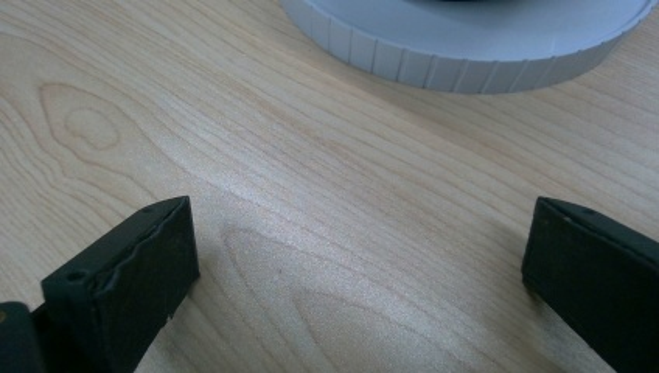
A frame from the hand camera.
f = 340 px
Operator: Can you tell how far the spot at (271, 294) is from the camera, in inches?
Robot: 3.6 inches
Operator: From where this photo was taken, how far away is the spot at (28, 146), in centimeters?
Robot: 11.4 centimeters
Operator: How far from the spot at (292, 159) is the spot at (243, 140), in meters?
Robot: 0.019 meters
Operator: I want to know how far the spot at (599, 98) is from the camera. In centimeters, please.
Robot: 12.3 centimeters
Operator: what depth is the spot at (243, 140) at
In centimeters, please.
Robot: 11.5 centimeters
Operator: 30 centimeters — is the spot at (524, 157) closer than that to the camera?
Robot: yep
